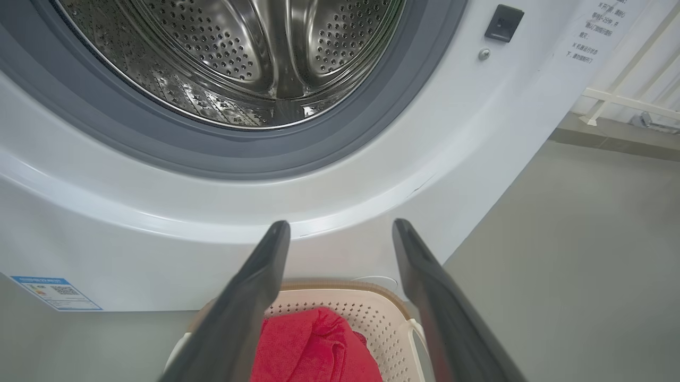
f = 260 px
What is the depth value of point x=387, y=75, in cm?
21.9 cm
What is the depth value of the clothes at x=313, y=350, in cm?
36.3 cm
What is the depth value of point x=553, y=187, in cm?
100.5 cm
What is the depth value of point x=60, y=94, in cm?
18.5 cm
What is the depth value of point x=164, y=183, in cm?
25.9 cm
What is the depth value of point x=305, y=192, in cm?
29.6 cm
